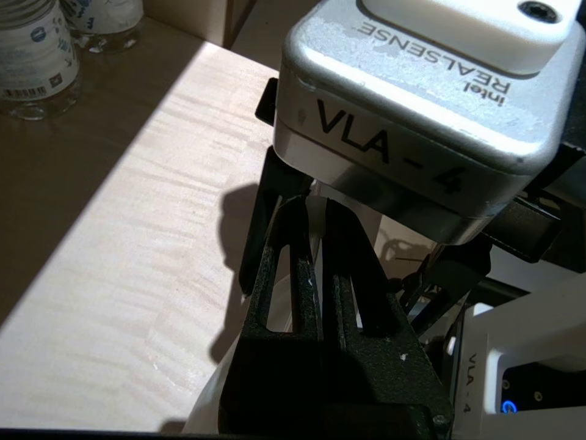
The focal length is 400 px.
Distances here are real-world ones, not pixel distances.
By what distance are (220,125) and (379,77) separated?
0.847 ft

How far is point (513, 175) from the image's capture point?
3.01 inches

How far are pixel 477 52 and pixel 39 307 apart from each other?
0.835ft

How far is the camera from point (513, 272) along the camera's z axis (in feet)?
1.571

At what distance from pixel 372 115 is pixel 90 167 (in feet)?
0.838

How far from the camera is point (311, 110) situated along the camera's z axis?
8.6 centimetres

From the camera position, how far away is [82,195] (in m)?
0.267

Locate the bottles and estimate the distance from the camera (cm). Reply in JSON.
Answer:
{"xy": [17, 61], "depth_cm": 24.1}

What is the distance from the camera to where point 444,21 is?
0.272ft

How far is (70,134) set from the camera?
286 millimetres

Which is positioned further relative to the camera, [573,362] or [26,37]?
[573,362]

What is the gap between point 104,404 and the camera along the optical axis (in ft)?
0.706

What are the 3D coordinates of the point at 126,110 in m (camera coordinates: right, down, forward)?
(-0.131, -0.086, 0.307)

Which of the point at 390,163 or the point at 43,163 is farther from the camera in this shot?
the point at 43,163

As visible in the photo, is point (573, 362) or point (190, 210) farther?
point (573, 362)

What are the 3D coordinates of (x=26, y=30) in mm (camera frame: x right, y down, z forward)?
(-159, -113, 230)

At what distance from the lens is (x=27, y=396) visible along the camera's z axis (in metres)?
0.208

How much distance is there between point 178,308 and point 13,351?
0.093 meters
